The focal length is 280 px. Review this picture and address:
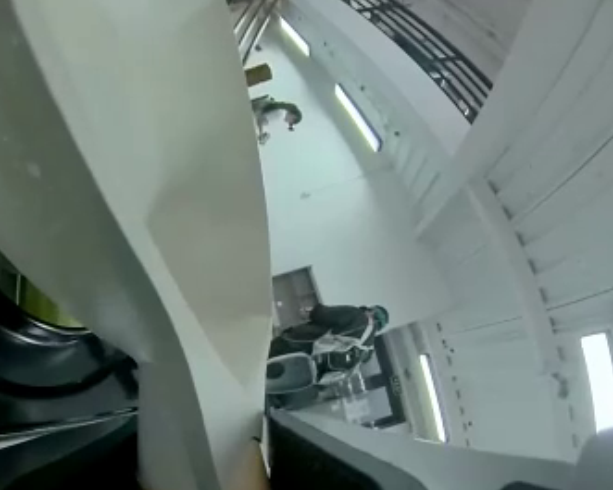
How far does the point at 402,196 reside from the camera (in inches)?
144.47

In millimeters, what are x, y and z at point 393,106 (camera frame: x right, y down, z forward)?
(987, -1478, 3044)

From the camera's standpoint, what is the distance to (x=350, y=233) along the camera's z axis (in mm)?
3478

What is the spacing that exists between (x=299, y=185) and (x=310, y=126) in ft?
3.19

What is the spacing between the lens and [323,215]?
3.53 metres

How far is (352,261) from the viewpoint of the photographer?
3367 mm

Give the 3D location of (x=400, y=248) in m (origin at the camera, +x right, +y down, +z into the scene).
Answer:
(1.118, 0.033, 3.463)

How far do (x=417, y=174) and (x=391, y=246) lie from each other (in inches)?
34.42

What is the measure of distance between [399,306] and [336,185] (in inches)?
63.85

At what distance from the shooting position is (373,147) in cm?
335.8

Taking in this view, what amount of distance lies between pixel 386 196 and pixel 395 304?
1306 millimetres

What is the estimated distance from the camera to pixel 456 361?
136.86 inches

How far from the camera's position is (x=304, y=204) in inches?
140.42

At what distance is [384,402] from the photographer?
4.91 metres

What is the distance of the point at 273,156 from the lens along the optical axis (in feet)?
12.36

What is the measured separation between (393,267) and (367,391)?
2.88m

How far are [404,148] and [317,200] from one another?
3.933 ft

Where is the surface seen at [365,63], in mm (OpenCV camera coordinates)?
(780, -2067, 3138)
